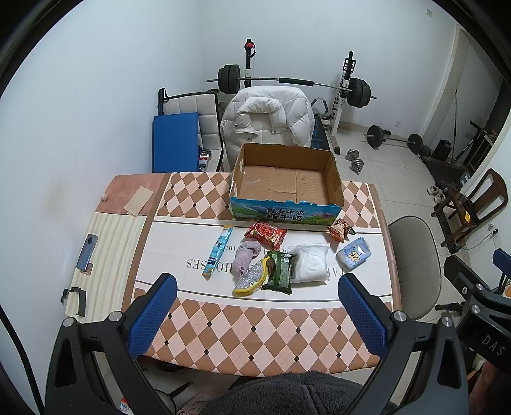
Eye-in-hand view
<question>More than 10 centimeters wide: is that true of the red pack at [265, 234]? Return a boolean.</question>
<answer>false</answer>
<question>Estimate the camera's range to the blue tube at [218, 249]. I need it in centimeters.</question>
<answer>55.8 centimeters</answer>
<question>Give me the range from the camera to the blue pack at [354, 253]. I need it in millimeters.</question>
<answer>541 millimeters</answer>
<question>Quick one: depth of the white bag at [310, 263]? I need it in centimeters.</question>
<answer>50.0 centimeters</answer>
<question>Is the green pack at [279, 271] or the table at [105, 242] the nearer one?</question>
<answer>the green pack</answer>
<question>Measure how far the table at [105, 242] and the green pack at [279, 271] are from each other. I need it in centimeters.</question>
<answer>64.0 centimeters</answer>
